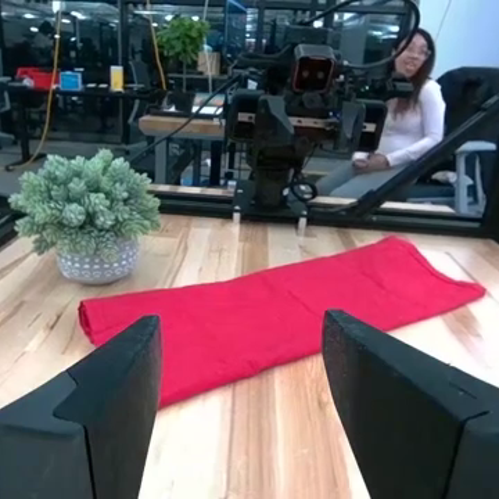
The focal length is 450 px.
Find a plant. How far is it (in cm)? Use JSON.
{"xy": [85, 200], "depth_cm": 44.8}
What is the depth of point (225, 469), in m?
0.291
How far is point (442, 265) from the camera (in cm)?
60.9
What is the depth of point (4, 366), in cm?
37.4
